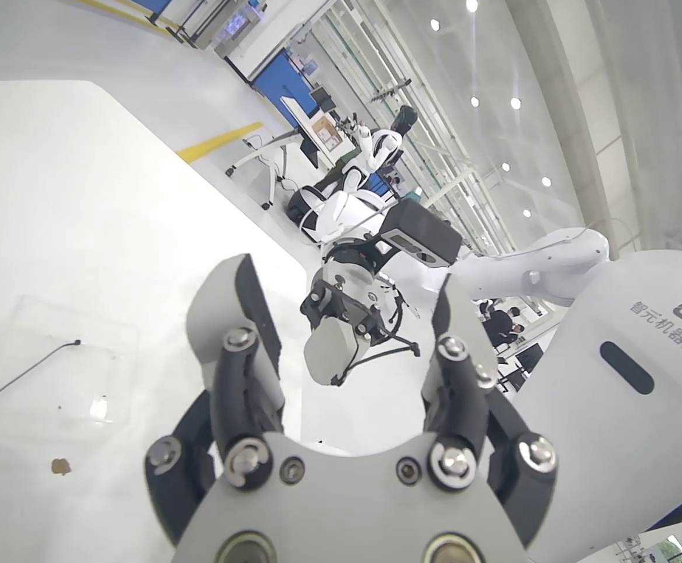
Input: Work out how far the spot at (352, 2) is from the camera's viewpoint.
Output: The camera sees the spot at (352, 2) at a depth of 4.36 metres.
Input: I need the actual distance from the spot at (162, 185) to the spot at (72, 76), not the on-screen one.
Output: Measured point to point, the spot at (162, 185) and the spot at (72, 76) are 1.98 metres apart.
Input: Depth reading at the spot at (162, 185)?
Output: The estimated depth of the spot at (162, 185) from the camera is 0.50 metres.
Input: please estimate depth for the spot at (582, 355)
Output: The depth of the spot at (582, 355) is 0.34 metres.
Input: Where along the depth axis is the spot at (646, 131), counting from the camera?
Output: In this image, the depth of the spot at (646, 131) is roughly 3.11 metres.
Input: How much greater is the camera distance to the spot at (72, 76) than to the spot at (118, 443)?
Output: Along the optical axis, the spot at (72, 76) is offset behind the spot at (118, 443) by 1.31 metres.
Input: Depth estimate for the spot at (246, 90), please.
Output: The camera sees the spot at (246, 90) at a depth of 4.56 metres.
